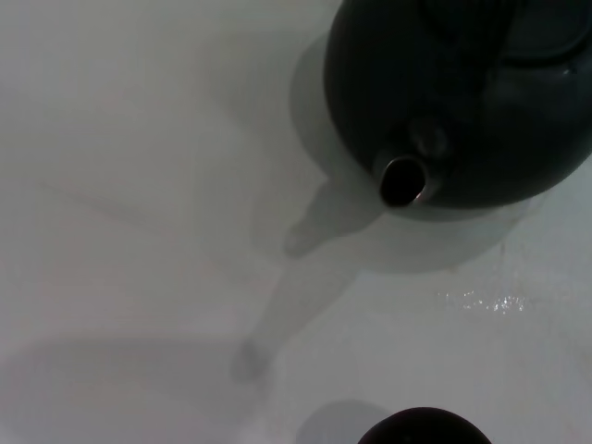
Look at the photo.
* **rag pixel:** Rag not found
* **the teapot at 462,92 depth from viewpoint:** 6.9 in
